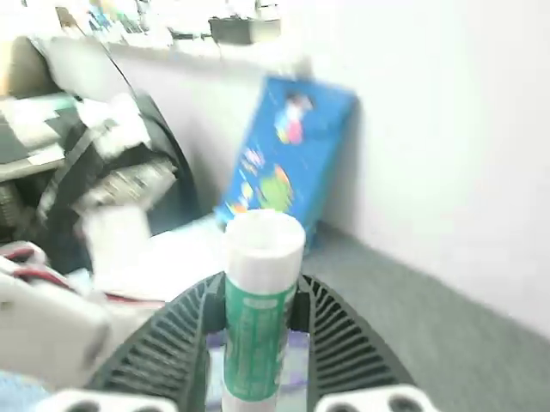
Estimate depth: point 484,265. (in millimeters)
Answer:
484 mm from the camera.
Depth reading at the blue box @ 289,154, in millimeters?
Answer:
Maybe 609 mm.
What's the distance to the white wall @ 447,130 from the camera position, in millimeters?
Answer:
Roughly 464 mm from the viewpoint.
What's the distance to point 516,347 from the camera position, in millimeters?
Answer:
The camera is 438 mm from point 516,347.
